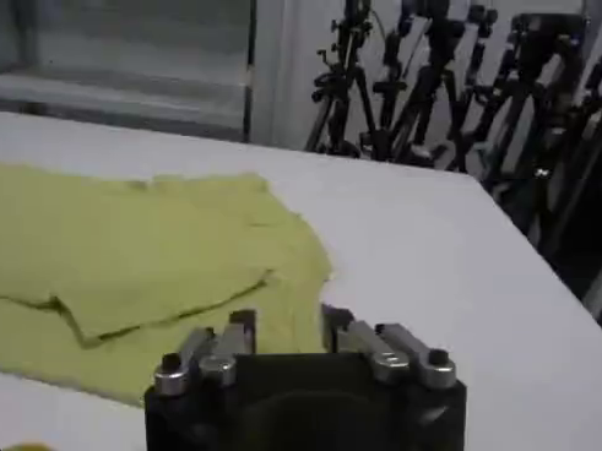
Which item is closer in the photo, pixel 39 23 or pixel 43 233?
pixel 43 233

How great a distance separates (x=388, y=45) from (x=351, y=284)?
971mm

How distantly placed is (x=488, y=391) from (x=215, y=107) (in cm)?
111.5

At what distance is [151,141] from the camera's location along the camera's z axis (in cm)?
69.1

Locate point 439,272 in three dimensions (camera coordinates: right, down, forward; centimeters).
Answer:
(14.7, 5.1, 43.9)

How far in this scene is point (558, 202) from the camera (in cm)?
126.9

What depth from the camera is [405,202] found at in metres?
0.59

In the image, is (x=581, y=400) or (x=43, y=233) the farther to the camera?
(x=43, y=233)

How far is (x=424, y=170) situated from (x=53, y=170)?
586 millimetres

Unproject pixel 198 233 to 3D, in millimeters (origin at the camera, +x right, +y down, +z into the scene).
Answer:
(-112, 9, 436)

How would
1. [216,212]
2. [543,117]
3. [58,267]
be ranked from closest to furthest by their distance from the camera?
[58,267], [216,212], [543,117]

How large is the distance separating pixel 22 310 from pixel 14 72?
4.647 ft

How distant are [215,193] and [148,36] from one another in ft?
3.86

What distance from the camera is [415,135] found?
132.9cm

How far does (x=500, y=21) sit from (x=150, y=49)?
1274 millimetres

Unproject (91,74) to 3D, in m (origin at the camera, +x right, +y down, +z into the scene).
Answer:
(-0.749, -0.539, 1.416)

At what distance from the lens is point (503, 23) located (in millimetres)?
1510

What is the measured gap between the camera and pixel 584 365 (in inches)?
13.38

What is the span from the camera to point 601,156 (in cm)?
121.4

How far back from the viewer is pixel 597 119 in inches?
50.27

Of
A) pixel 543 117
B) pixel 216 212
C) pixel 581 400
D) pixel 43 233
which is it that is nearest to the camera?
pixel 581 400

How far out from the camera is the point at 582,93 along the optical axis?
1.41 m
